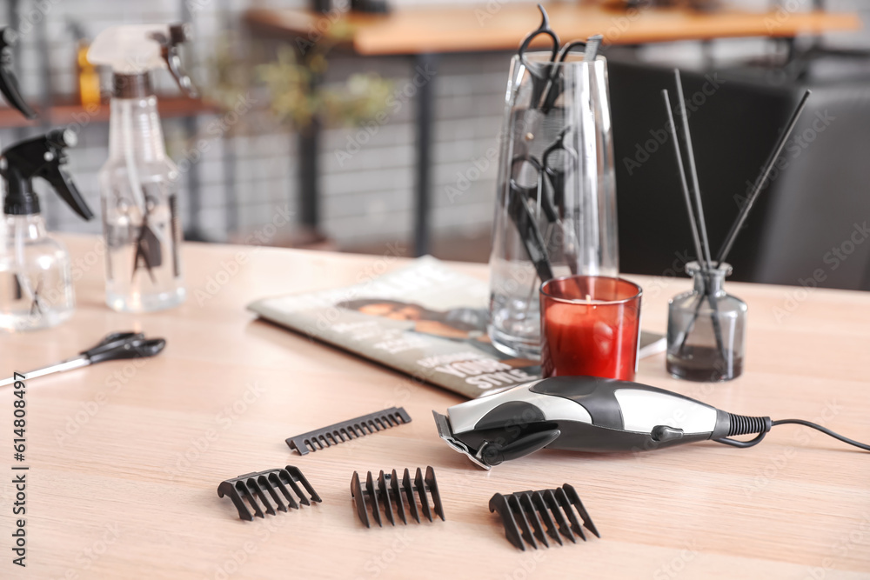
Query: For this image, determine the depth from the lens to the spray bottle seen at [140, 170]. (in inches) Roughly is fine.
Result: 36 in
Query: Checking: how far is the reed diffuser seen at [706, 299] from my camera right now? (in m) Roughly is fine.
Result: 0.81 m
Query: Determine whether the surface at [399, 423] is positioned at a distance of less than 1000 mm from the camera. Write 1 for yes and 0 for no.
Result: 1
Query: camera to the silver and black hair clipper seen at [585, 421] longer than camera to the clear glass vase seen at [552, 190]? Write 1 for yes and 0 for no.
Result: 0
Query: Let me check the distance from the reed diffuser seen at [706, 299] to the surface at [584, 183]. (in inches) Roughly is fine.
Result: 4 in
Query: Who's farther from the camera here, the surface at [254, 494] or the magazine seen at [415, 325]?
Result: the magazine seen at [415, 325]
